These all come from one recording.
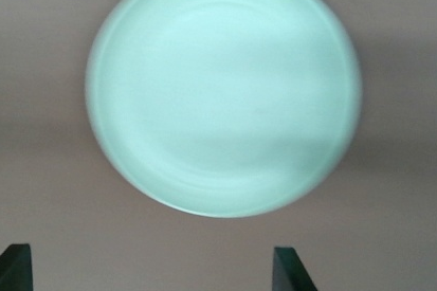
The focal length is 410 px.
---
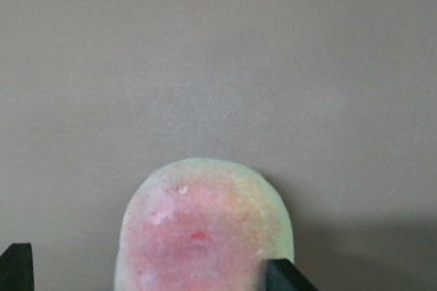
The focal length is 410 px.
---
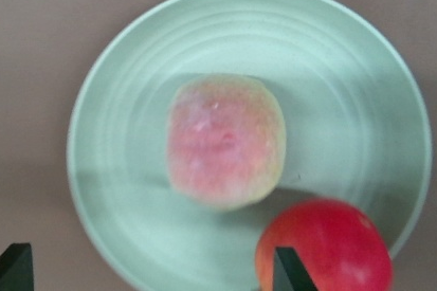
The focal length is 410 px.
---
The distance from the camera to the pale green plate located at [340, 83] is 10.3 inches.
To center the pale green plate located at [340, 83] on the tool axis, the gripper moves 4.4 inches right and 2.4 inches up.
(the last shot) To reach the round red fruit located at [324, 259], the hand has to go right.
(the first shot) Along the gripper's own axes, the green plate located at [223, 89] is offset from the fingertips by 1.9 inches right, 2.0 inches up and 8.3 inches forward.
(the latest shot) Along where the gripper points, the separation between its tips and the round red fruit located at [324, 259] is 1.8 inches.
